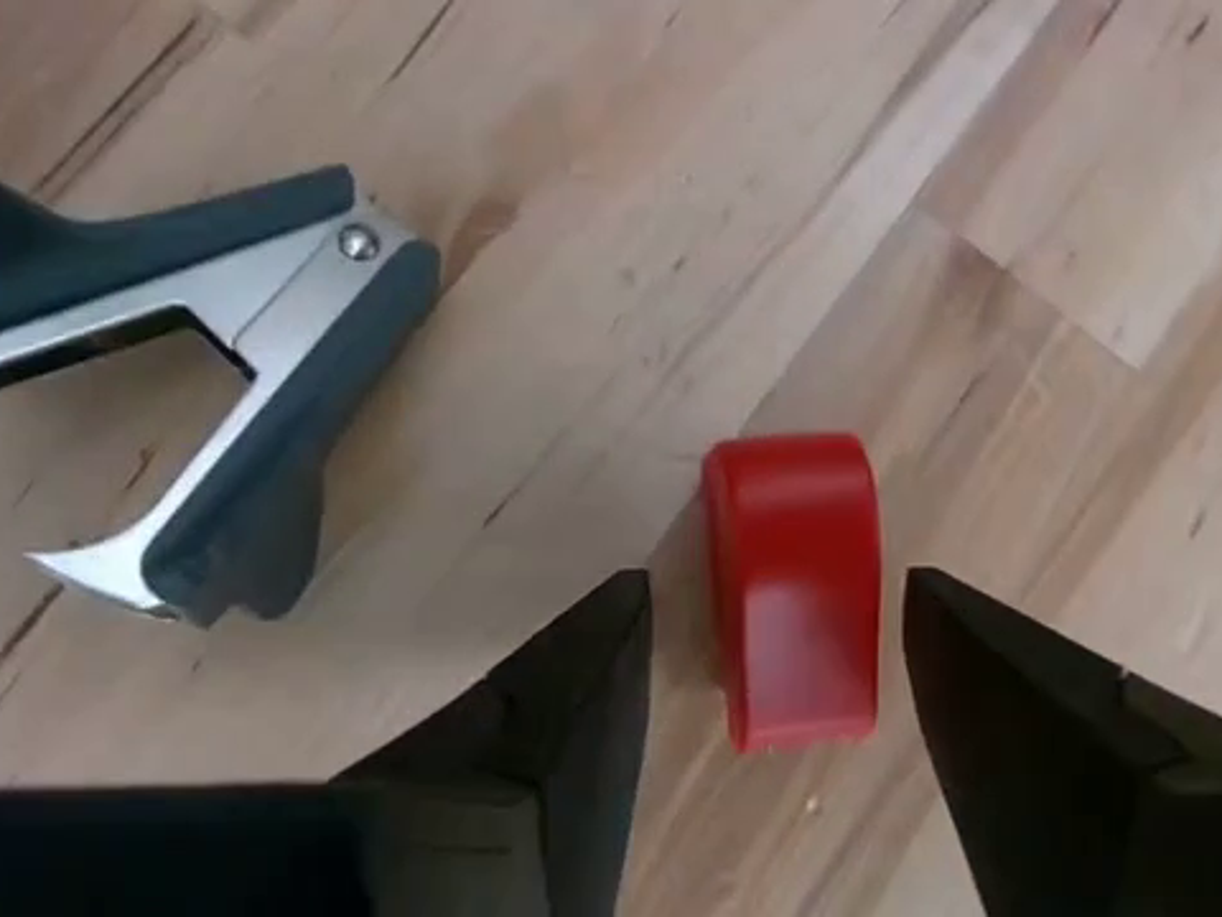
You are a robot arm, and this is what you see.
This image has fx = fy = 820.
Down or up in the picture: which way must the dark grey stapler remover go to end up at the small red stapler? down
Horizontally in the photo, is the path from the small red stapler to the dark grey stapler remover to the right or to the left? left
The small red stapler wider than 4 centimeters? no
